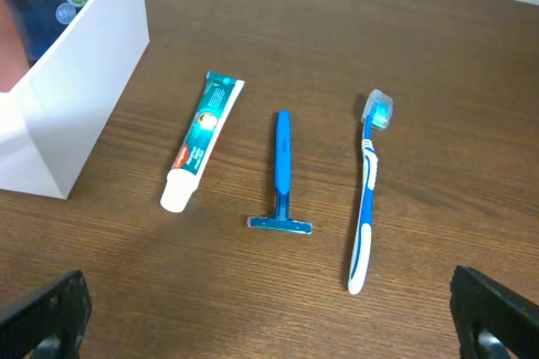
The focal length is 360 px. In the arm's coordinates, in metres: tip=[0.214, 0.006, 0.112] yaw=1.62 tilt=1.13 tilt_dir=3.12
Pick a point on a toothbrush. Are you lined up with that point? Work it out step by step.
Toothbrush: at (380, 104)
Where the gripper would land if it went straight down: below the picture
Offset right in the picture ≈ 0.121 m
Offset up in the picture ≈ 0.210 m
Picture right, in the arm's axes = (cos(yaw), sin(yaw)) = (cos(1.62), sin(1.62)) = (-0.049, 0.999)
Picture up, in the arm's axes = (-sin(yaw), cos(yaw)) = (-0.999, -0.049)
Move = offset right * picture right + offset up * picture up = 0.121 * (-0.049, 0.999) + 0.210 * (-0.999, -0.049) = (-0.216, 0.111) m
Target = tip + move = (0.214, 0.006) + (-0.216, 0.111) = (-0.002, 0.117) m
Distance to move = sqrt((-0.216)^2 + 0.111^2) = 0.243 m
Lined up (within 0.02 m)? 0.243 >= 0.02, so no
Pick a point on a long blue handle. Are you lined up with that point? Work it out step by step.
Long blue handle: at (282, 161)
Where the gripper would land if it went straight down: below the picture
Offset right in the picture ≈ 0.030 m
Offset up in the picture ≈ 0.133 m
Picture right, in the arm's axes = (cos(yaw), sin(yaw)) = (cos(1.62), sin(1.62)) = (-0.049, 0.999)
Picture up, in the arm's axes = (-sin(yaw), cos(yaw)) = (-0.999, -0.049)
Move = offset right * picture right + offset up * picture up = 0.030 * (-0.049, 0.999) + 0.133 * (-0.999, -0.049) = (-0.134, 0.023) m
Target = tip + move = (0.214, 0.006) + (-0.134, 0.023) = (0.080, 0.029) m
Distance to move = sqrt((-0.134)^2 + 0.023^2) = 0.136 m
Lined up (within 0.02 m)? 0.136 >= 0.02, so no
